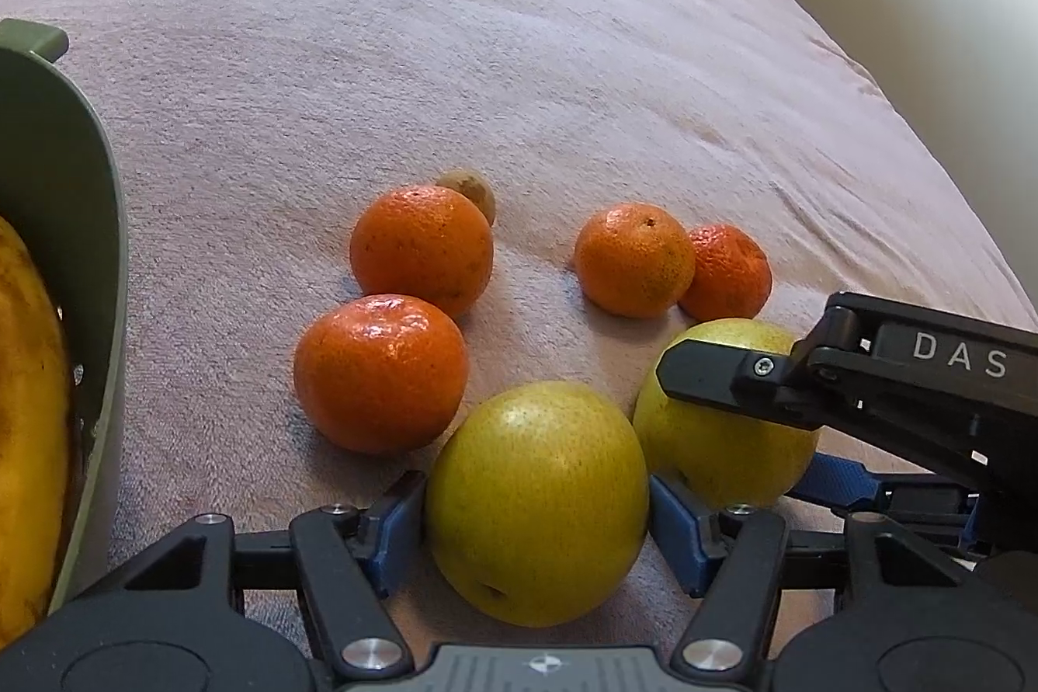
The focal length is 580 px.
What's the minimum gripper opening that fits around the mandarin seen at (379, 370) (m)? 0.048 m.
